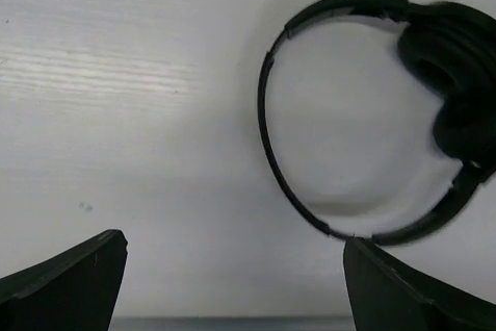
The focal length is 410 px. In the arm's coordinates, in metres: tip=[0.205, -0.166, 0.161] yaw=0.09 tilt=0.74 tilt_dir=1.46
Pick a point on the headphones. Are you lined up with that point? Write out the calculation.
Headphones: pixel (494, 113)
Going straight down, the gripper lands at: (204, 187)
Gap right in the image ≈ 0.173 m
Gap up in the image ≈ 0.051 m
Image right, in the arm's axes = (cos(yaw), sin(yaw)) = (cos(0.09), sin(0.09)) = (0.996, 0.090)
Image up, in the arm's axes = (-sin(yaw), cos(yaw)) = (-0.090, 0.996)
Move = gap right * image right + gap up * image up = 0.173 * (0.996, 0.090) + 0.051 * (-0.090, 0.996) = (0.168, 0.066) m
New position = tip + move = (0.205, -0.166) + (0.168, 0.066) = (0.373, -0.100) m
Distance to move = sqrt(0.168^2 + 0.066^2) = 0.180 m
Lined up (within 0.02 m)? 0.180 >= 0.02, so no
